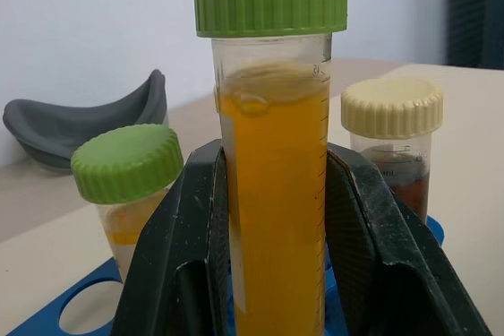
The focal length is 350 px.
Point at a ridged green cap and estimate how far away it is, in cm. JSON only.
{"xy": [130, 161], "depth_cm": 10.8}
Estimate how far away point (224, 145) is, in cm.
8.9
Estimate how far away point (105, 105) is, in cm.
47.0
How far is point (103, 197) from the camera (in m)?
0.110
